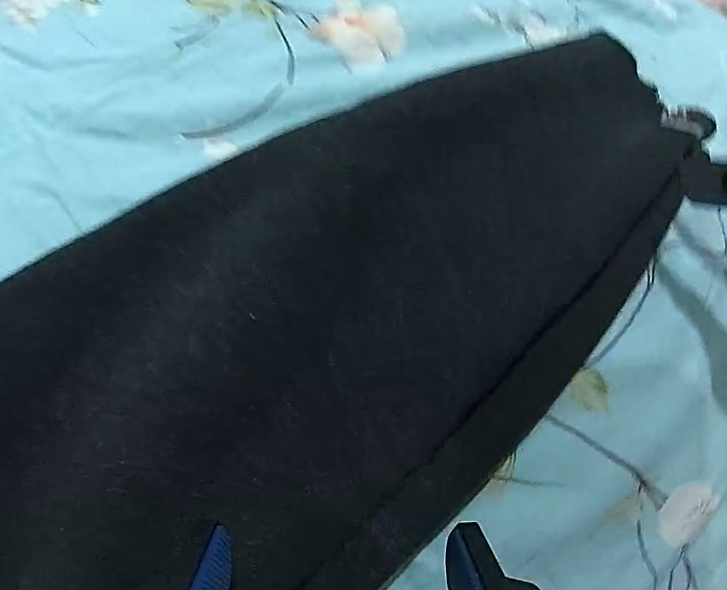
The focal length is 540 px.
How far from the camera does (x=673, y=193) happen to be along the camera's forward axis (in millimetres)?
249

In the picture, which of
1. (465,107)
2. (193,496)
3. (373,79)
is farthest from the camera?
(373,79)

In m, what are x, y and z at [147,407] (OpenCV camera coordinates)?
(-0.060, 0.030, 0.140)

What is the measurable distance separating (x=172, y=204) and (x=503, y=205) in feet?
0.40

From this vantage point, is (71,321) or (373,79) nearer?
(71,321)

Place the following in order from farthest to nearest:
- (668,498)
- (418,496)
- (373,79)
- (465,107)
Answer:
(373,79)
(465,107)
(668,498)
(418,496)

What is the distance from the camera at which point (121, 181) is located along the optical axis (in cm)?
20.0

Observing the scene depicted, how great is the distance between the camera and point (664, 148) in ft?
0.83

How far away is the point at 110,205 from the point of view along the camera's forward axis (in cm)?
19.4

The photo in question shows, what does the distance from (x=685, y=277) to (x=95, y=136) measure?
286 mm

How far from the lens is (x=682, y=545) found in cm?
17.5

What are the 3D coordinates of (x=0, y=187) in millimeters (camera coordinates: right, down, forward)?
(-149, -52, 187)

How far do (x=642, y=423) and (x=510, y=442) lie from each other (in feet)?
0.22

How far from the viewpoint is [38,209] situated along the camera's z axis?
187 mm

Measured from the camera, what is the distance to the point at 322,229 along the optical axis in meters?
0.17

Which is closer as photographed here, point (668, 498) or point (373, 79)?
point (668, 498)

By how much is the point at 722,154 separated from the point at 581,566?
30.8 centimetres

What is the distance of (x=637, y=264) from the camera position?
0.23 metres

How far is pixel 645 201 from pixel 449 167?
0.11 meters

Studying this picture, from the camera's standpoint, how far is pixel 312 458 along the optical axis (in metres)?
0.15

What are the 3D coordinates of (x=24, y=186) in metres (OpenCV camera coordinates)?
(-0.137, -0.052, 0.190)

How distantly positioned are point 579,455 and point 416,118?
14.3 cm

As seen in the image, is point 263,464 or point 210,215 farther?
point 210,215
